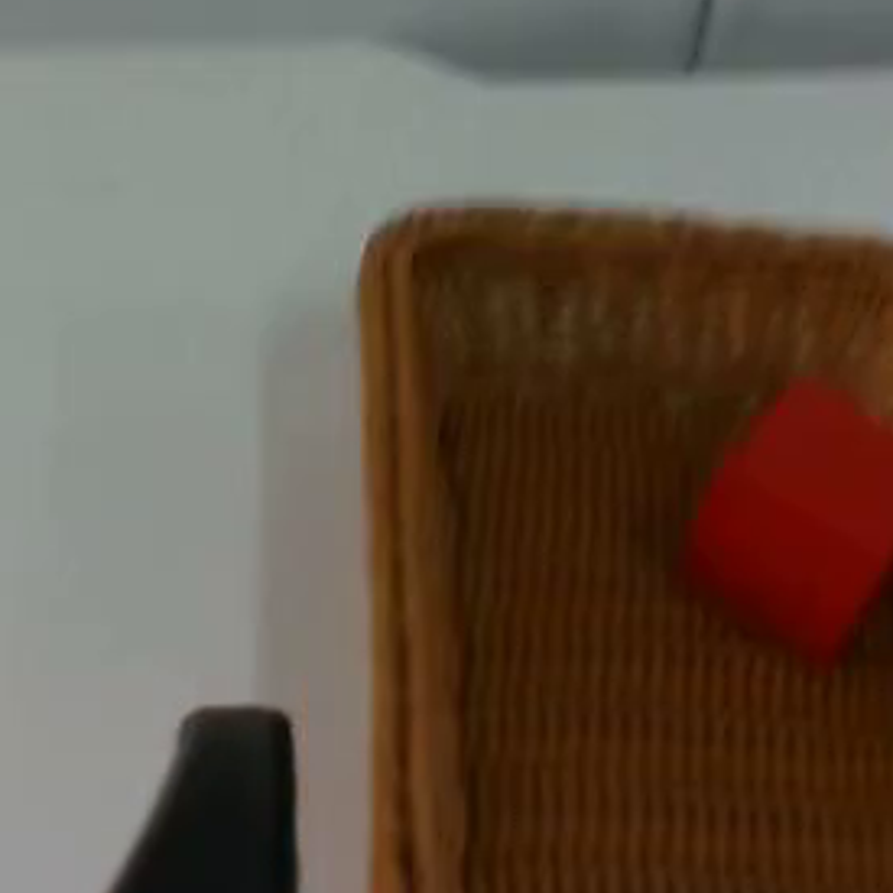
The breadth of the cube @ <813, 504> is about 4.8 cm.
